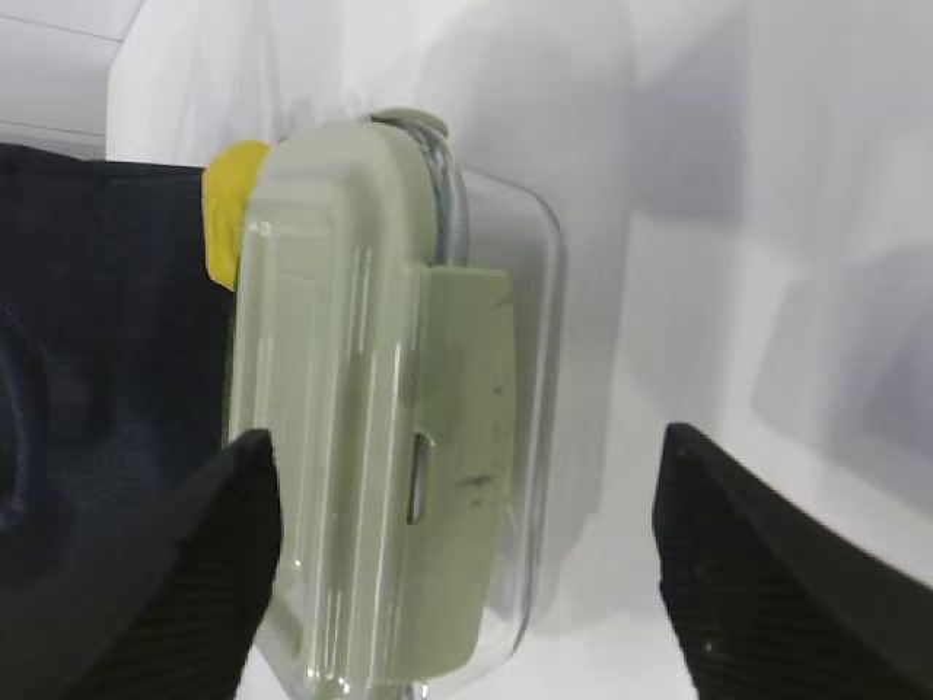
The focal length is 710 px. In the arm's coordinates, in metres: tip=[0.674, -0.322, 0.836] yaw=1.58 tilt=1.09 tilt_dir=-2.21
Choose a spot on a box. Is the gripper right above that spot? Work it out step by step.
Box: pixel (378, 423)
Where the gripper would land: (687, 462)
Error right in the picture ≈ -0.028 m
Error up in the picture ≈ 0.009 m
Picture right, in the arm's axes = (cos(yaw), sin(yaw)) = (cos(1.58), sin(1.58)) = (-0.009, 1.000)
Picture up, in the arm's axes = (-sin(yaw), cos(yaw)) = (-1.000, -0.009)
Move = error right × picture right + error up × picture up = -0.028 × (-0.009, 1.000) + 0.009 × (-1.000, -0.009) = (-0.009, -0.028) m
Goal = tip + move = (0.674, -0.322) + (-0.009, -0.028) = (0.665, -0.350) m
Distance to move = √((-0.009)² + (-0.028)²) = 0.029 m
Lined up (within 0.02 m)? 0.029 ≥ 0.02, so no
